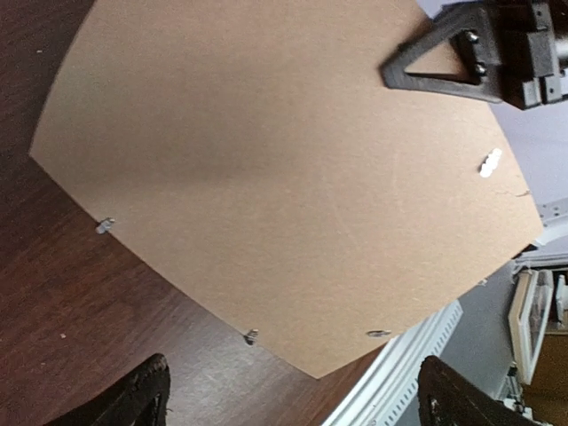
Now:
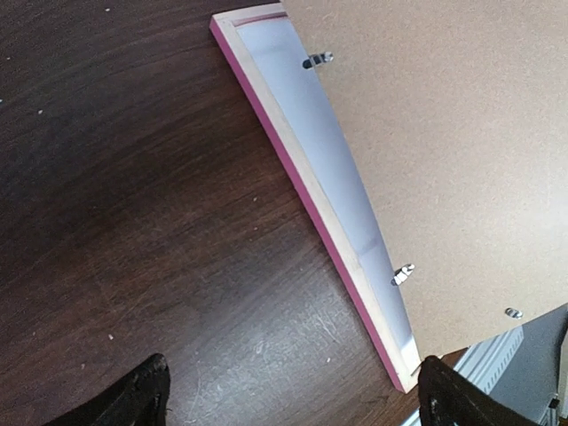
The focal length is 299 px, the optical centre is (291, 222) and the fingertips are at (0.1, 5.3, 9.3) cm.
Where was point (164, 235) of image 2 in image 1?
[98, 244]
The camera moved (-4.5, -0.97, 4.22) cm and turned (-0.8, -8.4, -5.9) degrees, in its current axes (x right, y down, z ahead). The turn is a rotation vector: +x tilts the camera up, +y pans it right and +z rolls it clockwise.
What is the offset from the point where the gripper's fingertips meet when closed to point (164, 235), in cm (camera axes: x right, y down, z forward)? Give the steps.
In image 1: (98, 244)
Lens distortion: large, but it has little effect on this depth
With the camera's turn undone = (98, 244) rotated by (0.8, 8.4, 5.9) degrees = (154, 222)
Disparity in y = 222 − 235 = -13 px
Pixels from centre = 222 − 222 = 0 px
Depth = (focal length × move down − pixels from centre × move ahead) ÷ disparity = (299 × (-0.97) − 0 × 4.22) ÷ (-13) = (-290.03 − 0) ÷ (-13) = -290.03 ÷ (-13) = 22.3 cm
Right of the camera ≈ -10.1 cm
Down from the camera ≈ 1.1 cm
Offset = (right, down, depth) − fingertips = (-10.1, 1.1, 22.3) − (0.1, 5.3, 9.3) = (-10.2, -4.2, 13.0) cm
Between the fingers? no
